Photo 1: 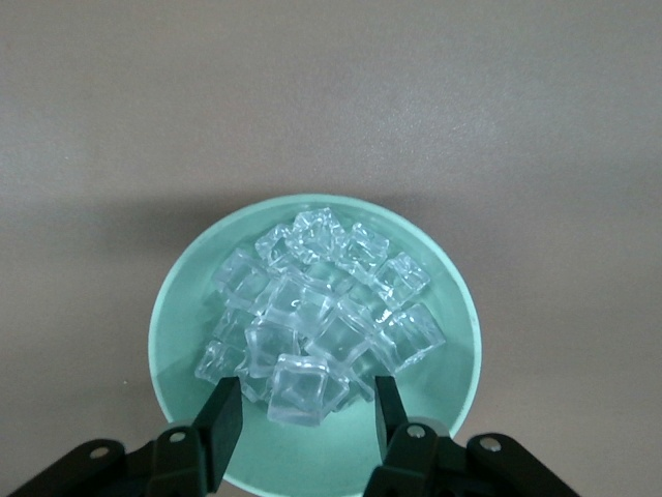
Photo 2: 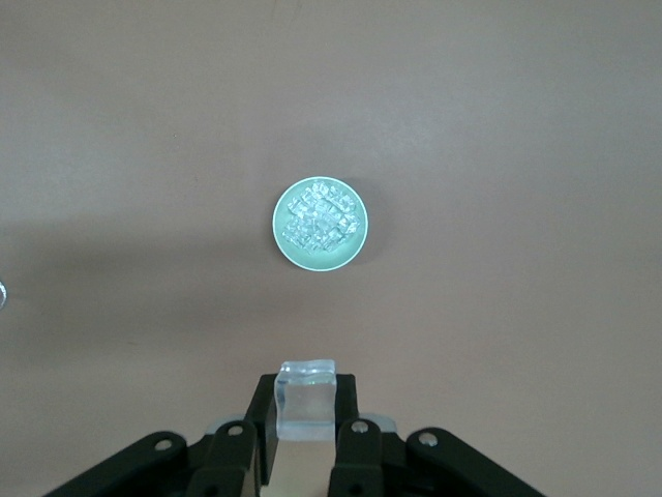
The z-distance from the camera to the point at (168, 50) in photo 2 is 57.4 cm.
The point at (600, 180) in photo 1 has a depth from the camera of 20.0 cm.
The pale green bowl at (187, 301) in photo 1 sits 16.9 cm from the camera.
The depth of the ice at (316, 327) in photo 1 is 18.5 cm.
